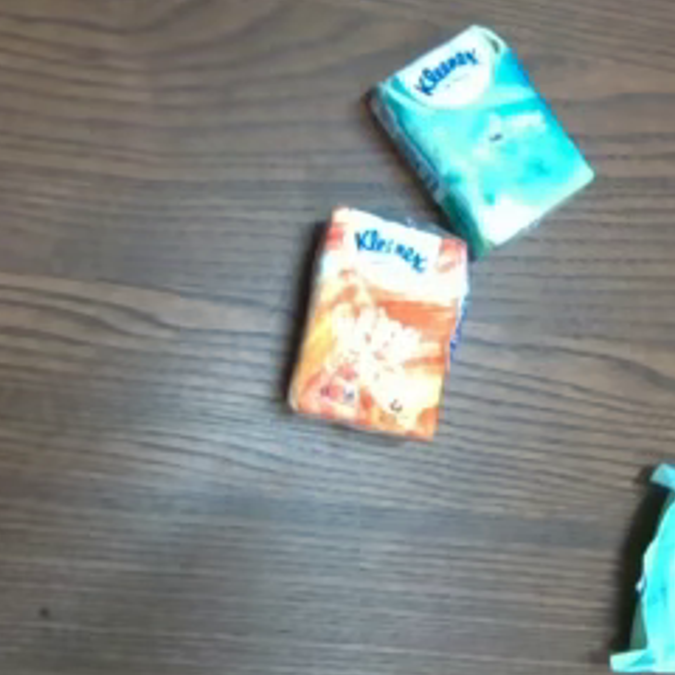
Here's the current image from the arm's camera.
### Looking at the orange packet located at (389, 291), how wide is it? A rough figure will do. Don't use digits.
fifty-two millimetres

